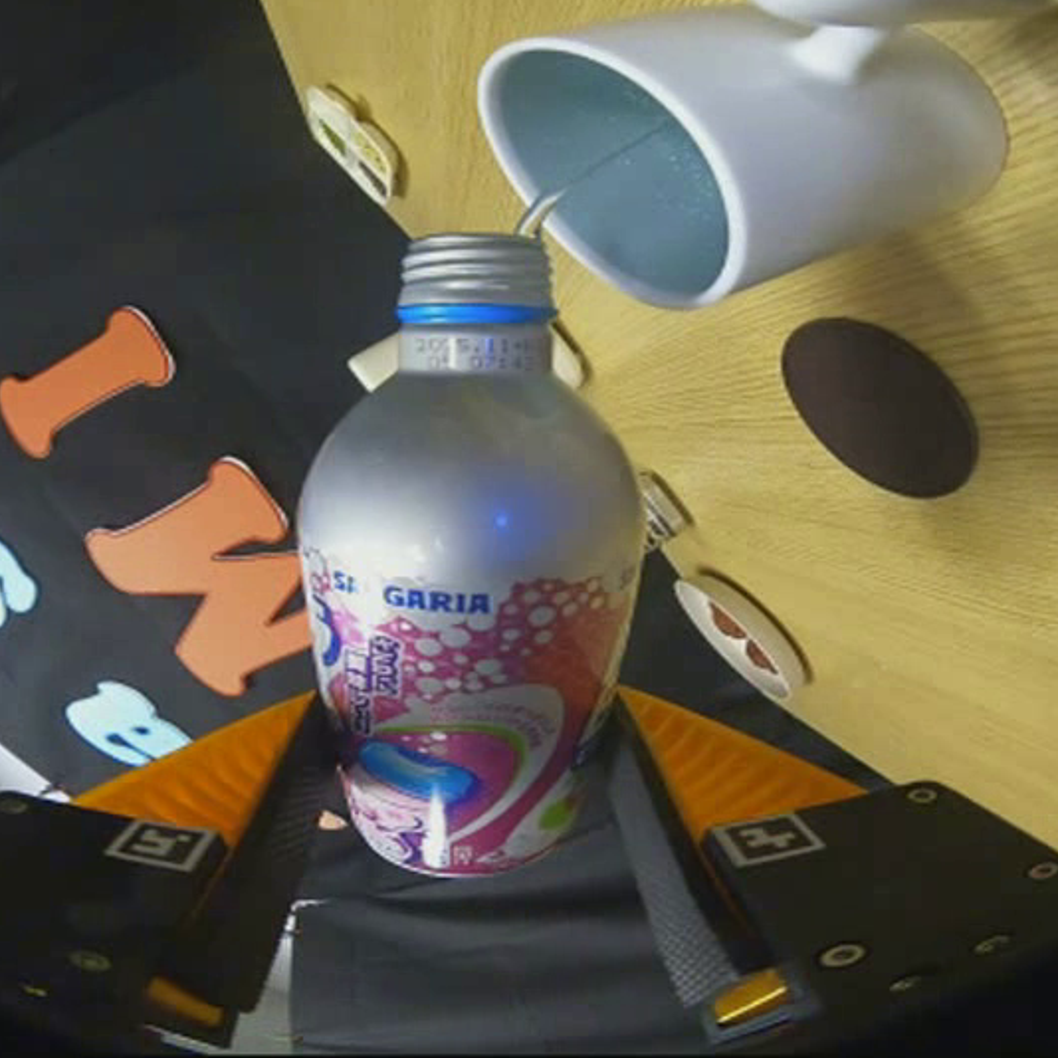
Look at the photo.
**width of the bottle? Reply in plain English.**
Probably around 5.7 centimetres.

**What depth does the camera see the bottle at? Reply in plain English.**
Around 9.4 centimetres.

